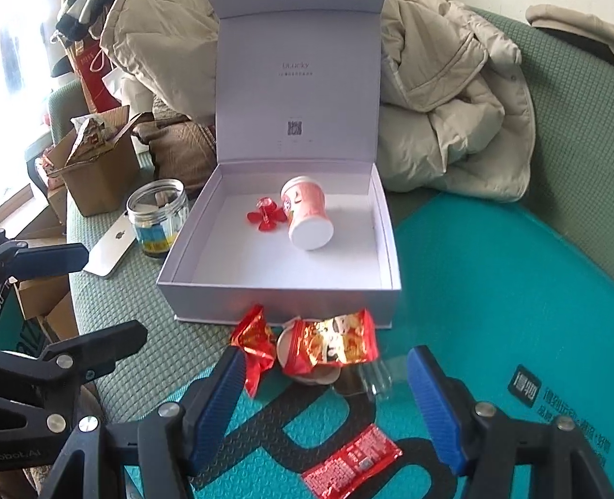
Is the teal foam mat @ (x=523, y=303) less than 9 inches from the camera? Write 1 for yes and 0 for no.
0
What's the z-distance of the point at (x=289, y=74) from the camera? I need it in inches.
about 13.7 inches
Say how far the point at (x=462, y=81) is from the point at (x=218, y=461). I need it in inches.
about 22.6 inches
